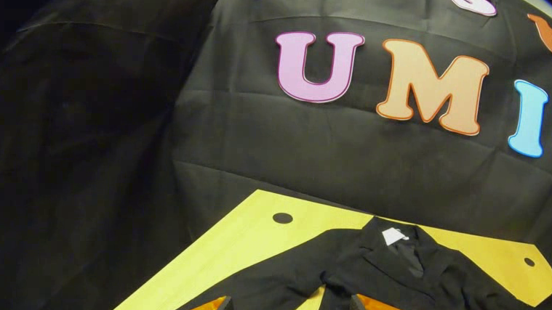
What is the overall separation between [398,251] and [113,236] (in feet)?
2.635

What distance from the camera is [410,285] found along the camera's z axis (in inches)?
11.73

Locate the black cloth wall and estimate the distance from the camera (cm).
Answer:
[339,145], 68.1 cm

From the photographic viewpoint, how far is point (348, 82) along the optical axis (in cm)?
64.4

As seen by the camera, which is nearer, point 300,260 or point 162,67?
point 300,260

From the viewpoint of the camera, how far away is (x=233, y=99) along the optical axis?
2.684 feet

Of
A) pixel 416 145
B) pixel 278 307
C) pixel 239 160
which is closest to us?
pixel 278 307

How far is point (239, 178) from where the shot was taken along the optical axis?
83.4cm

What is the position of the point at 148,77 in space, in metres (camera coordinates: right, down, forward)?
(-0.433, -0.320, 0.661)

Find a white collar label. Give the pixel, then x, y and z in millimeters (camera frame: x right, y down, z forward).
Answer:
[393,237], at (274, 209, 451)

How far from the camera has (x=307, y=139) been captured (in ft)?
2.383

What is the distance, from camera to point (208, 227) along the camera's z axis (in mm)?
917

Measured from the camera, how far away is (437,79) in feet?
1.680

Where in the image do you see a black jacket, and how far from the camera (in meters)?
(405,275), 0.328 meters

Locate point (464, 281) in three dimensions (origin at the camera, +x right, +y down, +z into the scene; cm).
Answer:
(36.1, 25.7, 26.1)

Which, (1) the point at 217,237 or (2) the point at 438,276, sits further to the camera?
(1) the point at 217,237

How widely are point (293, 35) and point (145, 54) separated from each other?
501 millimetres

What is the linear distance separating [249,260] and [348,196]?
41.4 cm

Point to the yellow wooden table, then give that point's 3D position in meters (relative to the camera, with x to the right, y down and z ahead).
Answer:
(237,239), at (-0.084, 0.200, 0.447)

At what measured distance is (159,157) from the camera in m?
0.813

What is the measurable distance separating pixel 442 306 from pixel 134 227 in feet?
2.939
